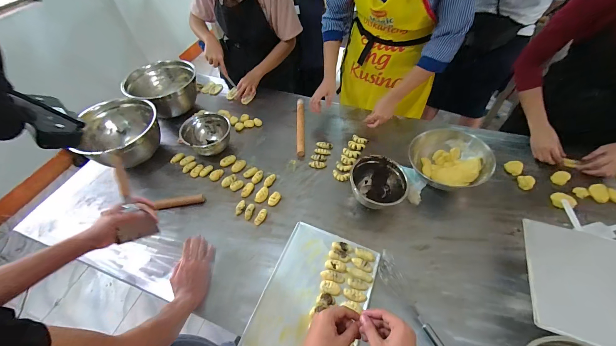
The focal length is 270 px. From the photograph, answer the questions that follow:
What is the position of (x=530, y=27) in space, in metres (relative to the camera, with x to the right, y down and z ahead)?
(1.022, -0.667, 1.216)

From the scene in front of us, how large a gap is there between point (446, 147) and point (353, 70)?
48.1 centimetres

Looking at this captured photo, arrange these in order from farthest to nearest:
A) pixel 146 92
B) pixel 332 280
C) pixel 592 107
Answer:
pixel 146 92, pixel 592 107, pixel 332 280

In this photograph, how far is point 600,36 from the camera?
75.7 cm

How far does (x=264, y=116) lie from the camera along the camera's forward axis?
1.140 metres

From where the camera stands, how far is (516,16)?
1.164m

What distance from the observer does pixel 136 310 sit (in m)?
1.417

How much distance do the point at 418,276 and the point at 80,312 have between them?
5.732ft

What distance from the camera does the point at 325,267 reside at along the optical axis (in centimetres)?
71.4

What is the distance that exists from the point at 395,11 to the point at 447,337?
90.0cm

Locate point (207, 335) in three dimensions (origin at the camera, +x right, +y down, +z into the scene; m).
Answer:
(-0.497, 0.806, 1.311)

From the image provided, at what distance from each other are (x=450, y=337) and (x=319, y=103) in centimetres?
83.2

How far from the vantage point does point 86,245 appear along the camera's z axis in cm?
55.4

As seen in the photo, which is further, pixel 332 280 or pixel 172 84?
pixel 172 84

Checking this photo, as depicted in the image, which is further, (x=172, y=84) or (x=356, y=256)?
(x=172, y=84)

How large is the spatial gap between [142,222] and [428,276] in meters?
0.730

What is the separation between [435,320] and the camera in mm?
652

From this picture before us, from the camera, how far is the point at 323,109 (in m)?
1.155

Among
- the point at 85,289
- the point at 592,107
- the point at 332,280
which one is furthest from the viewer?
the point at 85,289

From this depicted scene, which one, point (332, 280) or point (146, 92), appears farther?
point (146, 92)

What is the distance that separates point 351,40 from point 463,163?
653 mm

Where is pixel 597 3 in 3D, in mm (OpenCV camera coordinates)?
(778, -457, 714)

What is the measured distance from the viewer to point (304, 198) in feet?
2.829
